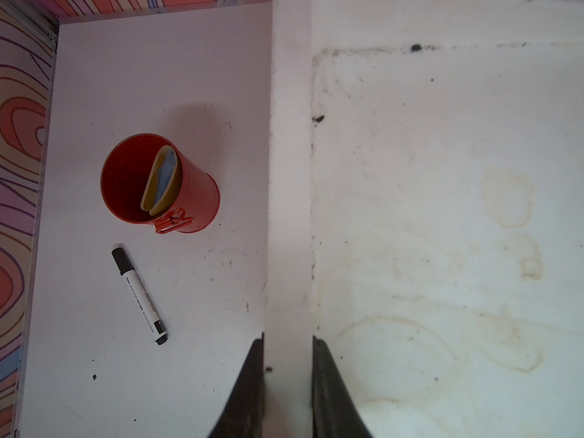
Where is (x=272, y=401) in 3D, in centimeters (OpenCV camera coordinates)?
(-0.6, 5.3, 7.7)

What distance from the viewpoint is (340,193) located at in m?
0.127

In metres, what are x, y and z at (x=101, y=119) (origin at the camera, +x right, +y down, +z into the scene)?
(-0.318, -0.156, 0.397)

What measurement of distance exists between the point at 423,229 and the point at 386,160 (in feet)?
0.122

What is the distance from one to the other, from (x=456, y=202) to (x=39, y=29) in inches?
27.36

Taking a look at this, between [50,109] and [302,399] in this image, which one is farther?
[50,109]

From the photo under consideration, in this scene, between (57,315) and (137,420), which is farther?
(57,315)

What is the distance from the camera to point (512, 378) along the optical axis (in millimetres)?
117

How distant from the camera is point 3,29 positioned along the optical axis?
0.382 meters

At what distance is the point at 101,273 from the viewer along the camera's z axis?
0.362 m

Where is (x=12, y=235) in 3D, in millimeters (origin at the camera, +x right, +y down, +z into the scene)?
(-460, 26, 388)

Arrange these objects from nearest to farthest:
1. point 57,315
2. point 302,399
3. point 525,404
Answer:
point 302,399 → point 525,404 → point 57,315

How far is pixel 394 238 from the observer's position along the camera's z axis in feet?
0.409

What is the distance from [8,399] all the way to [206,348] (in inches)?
12.07

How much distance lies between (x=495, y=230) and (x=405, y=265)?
47mm

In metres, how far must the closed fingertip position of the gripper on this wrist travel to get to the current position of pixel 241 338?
0.273

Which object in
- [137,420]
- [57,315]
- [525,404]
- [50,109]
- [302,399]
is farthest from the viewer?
[50,109]

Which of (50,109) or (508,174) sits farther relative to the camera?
(50,109)

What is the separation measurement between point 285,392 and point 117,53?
553 mm

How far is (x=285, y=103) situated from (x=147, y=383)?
1.336 feet

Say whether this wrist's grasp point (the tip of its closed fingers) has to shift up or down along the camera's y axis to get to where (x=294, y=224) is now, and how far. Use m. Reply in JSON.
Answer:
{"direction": "up", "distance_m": 0.048}

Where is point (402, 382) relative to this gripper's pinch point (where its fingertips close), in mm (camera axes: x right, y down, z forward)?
(56, 25, 25)

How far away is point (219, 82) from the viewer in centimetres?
39.2

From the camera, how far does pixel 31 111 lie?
1.374 ft

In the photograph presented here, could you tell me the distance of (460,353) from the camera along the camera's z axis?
0.391 ft

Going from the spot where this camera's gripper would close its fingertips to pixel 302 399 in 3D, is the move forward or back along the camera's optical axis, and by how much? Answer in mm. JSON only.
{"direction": "back", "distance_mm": 19}

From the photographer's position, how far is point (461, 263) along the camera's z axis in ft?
0.401
